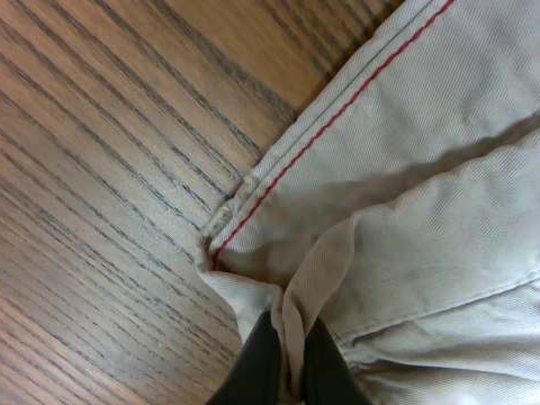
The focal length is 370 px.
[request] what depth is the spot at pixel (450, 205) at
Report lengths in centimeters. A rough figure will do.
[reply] 9 cm.
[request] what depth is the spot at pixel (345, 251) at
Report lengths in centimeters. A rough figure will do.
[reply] 10 cm.
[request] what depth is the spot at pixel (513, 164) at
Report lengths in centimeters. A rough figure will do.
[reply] 9 cm.
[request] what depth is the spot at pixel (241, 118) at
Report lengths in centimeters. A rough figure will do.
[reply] 9 cm.
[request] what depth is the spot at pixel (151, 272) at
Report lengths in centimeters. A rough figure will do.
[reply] 11 cm.
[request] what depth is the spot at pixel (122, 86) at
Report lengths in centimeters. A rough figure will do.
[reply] 9 cm.
